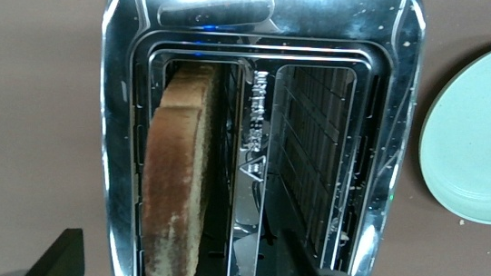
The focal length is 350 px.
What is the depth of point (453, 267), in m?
0.420
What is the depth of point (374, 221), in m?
0.186
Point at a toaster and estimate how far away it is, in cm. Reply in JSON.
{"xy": [310, 21], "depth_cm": 15.4}
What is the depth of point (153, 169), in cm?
13.2
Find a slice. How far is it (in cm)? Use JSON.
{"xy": [177, 172], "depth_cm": 13.2}
